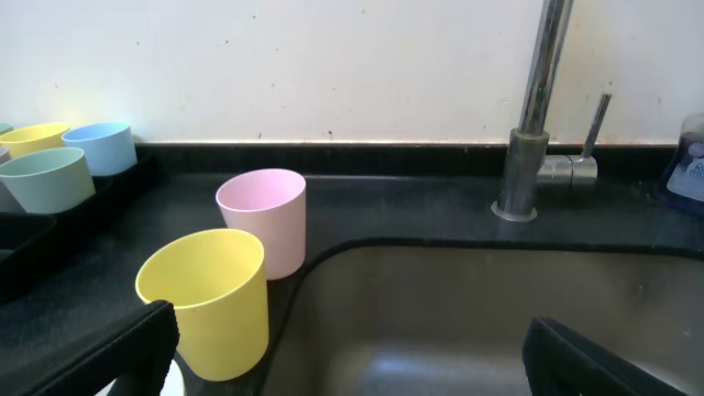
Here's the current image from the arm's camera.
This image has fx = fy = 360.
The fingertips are 150 millimetres off the work surface.
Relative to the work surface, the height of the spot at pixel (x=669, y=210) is 0 millimetres.
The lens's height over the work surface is 230 millimetres.
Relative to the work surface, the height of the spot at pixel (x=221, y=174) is 0 millimetres.
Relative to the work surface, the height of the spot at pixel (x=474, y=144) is 44 millimetres.
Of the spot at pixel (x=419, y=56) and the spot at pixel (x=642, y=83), the spot at pixel (x=419, y=56) is higher.
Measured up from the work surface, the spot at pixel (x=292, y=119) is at 76 millimetres.
